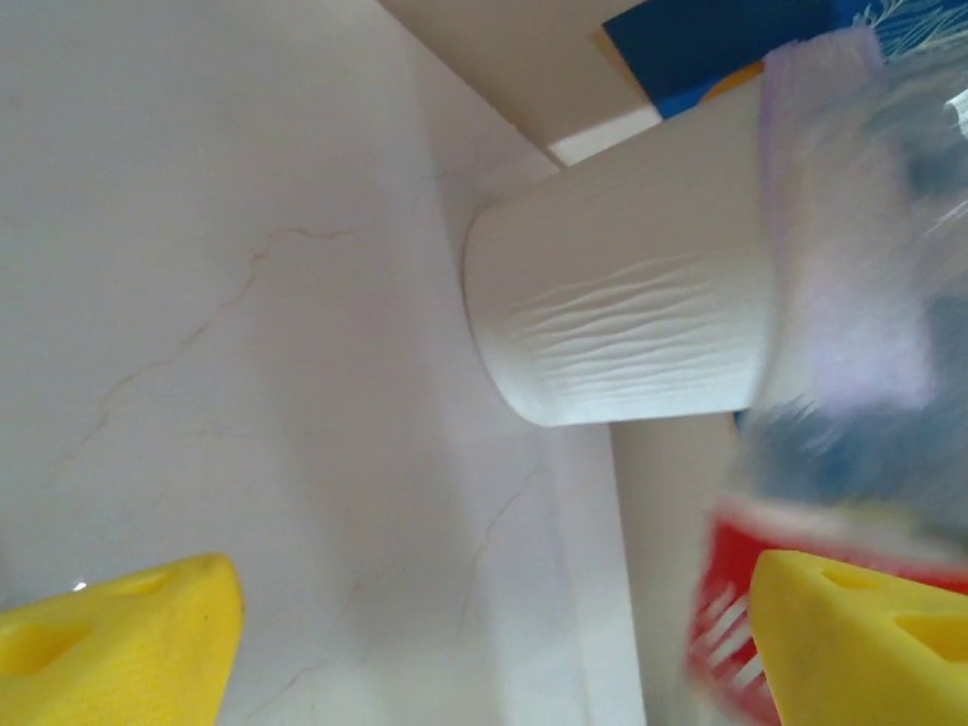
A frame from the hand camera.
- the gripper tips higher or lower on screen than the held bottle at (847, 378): lower
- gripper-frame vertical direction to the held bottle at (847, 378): down
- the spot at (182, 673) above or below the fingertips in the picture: below
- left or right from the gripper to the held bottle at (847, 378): right
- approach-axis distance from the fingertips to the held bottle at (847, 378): 10.3 inches
